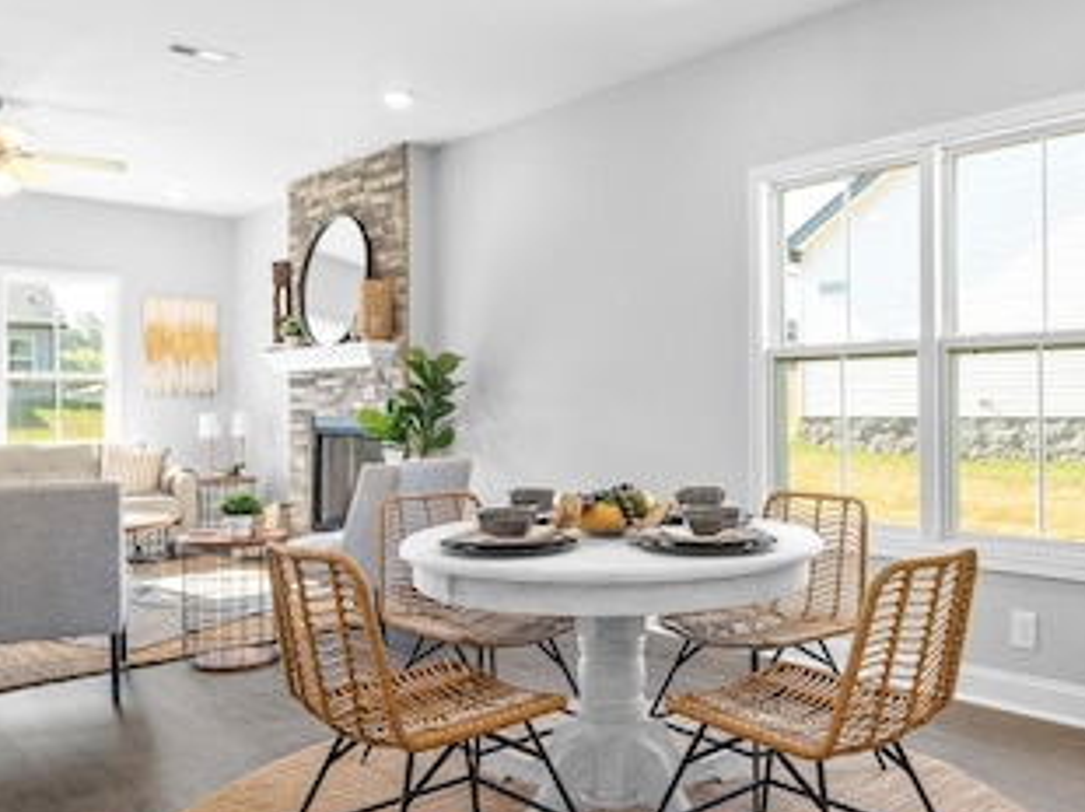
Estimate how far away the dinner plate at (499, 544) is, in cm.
246.7
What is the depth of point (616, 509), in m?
2.818
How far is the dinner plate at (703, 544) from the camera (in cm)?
246.1
